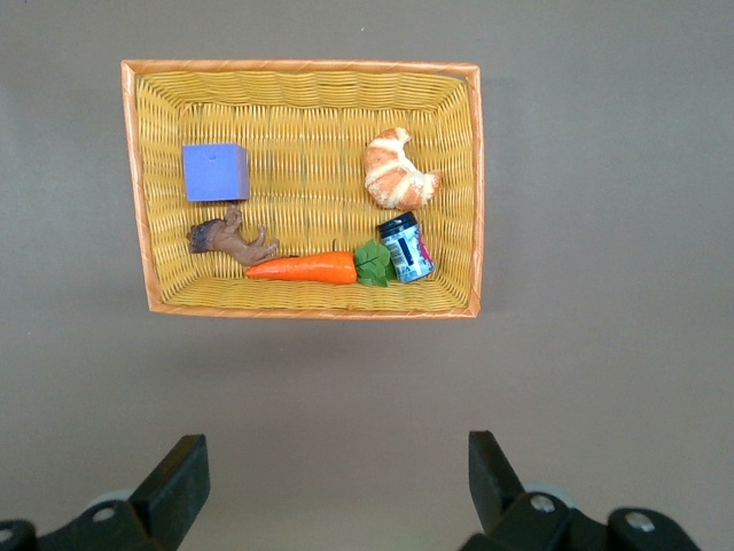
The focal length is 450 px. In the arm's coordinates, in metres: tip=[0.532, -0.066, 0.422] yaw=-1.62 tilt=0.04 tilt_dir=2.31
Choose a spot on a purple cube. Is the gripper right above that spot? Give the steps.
Purple cube: pixel (215, 167)
Where the gripper would land: (367, 280)
Gap right in the picture ≈ -0.168 m
Gap up in the picture ≈ 0.135 m
Picture right, in the arm's axes = (cos(yaw), sin(yaw)) = (cos(-1.62), sin(-1.62)) = (-0.049, -0.999)
Picture up, in the arm's axes = (-sin(yaw), cos(yaw)) = (0.999, -0.049)
Move = gap right × picture right + gap up × picture up = -0.168 × (-0.049, -0.999) + 0.135 × (0.999, -0.049) = (0.143, 0.161) m
Goal = tip + move = (0.532, -0.066) + (0.143, 0.161) = (0.675, 0.095) m
Distance to move = √(0.143² + 0.161²) = 0.215 m
Lined up (within 0.02 m)? 0.215 ≥ 0.02, so no
